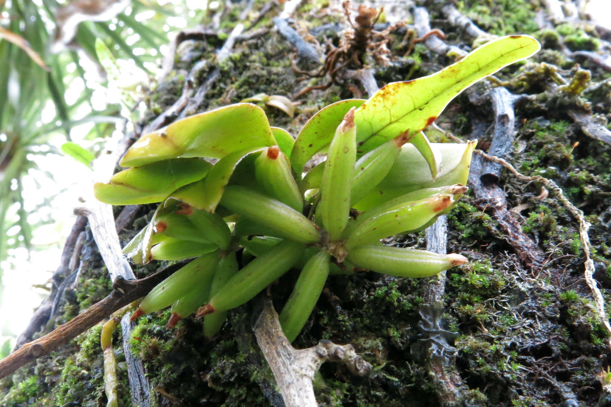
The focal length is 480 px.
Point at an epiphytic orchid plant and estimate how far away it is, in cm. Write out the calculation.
Pixel: (293, 197)
Edge pixels: (125, 252), (538, 47)
Size in the image = sqrt((538 - 125)^2 + (252 - 47)^2) = 461 px
Actual size ≈ 9.0 cm
Depth = focal length * actual size / size in the image = 480 * 9.0 / 461 = 9.4 cm
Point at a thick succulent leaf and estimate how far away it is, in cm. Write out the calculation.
Pixel: (433, 90)
Edge pixels: (358, 132), (532, 37)
Size in the image = sqrt((532 - 358)^2 + (132 - 37)^2) = 198 px
Actual size ≈ 3.8 cm
Depth = focal length * actual size / size in the image = 480 * 3.8 / 198 = 9.2 cm
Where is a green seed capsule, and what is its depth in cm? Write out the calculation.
Pixel: (338, 179)
Edge pixels: (329, 239), (350, 109)
Size in the image = sqrt((350 - 329)^2 + (239 - 109)^2) = 132 px
Actual size ≈ 2.5 cm
Depth = focal length * actual size / size in the image = 480 * 2.5 / 132 = 9.1 cm
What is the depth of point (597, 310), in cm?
9.4
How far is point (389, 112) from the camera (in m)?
0.093
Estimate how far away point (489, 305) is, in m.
0.100
